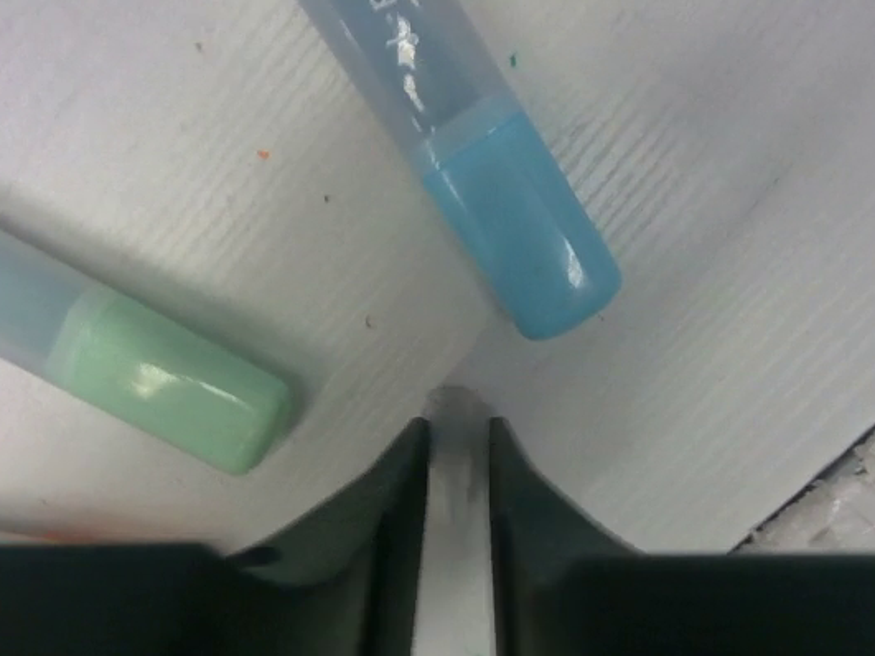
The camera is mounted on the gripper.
Q1. The green marker seen at (20,304) sits on which side of the fingers, left or right?
A1. left

Q2. From the tips of the fingers, how far forward along the approach axis is the blue marker seen at (386,10), in centimeters? A rough figure will do.
A2. 3 centimeters

Q3. i need the depth for the green marker seen at (20,304)
(Unit: centimeters) A rough figure will do.
A3. 12 centimeters

Q4. Follow the gripper's pointing line: does it get within 4 centimeters of the blue marker seen at (386,10)?
A4. nope

